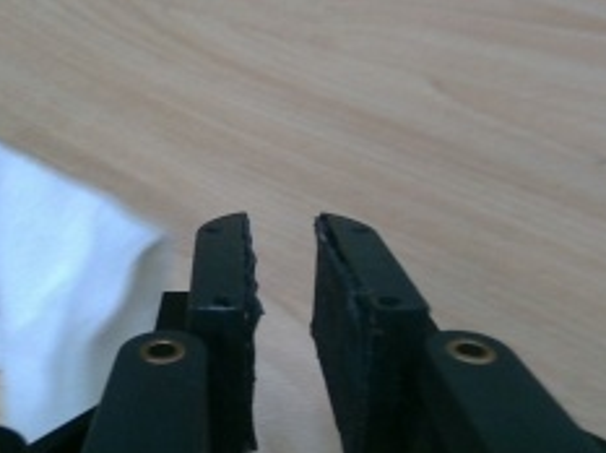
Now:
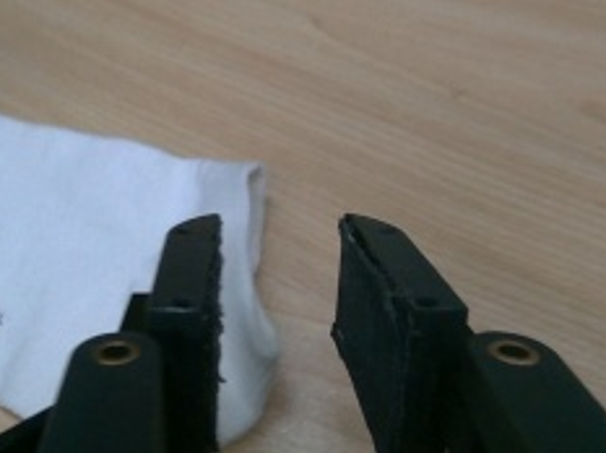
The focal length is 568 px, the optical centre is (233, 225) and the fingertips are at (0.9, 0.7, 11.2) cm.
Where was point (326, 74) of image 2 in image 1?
[457, 140]
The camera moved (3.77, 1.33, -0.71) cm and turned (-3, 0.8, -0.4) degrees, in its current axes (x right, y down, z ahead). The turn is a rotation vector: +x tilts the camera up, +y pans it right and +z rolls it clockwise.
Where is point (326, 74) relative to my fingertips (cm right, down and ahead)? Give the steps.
In image 1: (457, 140)
Lens distortion: small
With the camera's turn undone = (457, 140) rotated by (3, -0.8, 0.4) degrees = (451, 111)
Parallax in x = 451 - 326 = 125 px
Pixels from centre = 451 - 233 = 218 px
Depth = (focal length * move right - pixels from centre * move ahead) / parallax = (568 * 3.77 - 218 * (-0.71)) / 125 = (2141.36 - (-154.78)) / 125 = 2296.14 / 125 = 18.4 cm
Right of the camera = (x - centre x) * depth / focal length = (326 - 233) * 18.4 / 568 = 3.0 cm
Down from the camera = (y - centre y) * depth / focal length = (74 - 225) * 18.4 / 568 = -4.9 cm
From the fingertips = (right, down, depth) - fingertips = (3.0, -4.9, 18.4) - (0.9, 0.7, 11.2) = (2.1, -5.6, 7.2) cm
Would the fingertips close on that exact spot? no
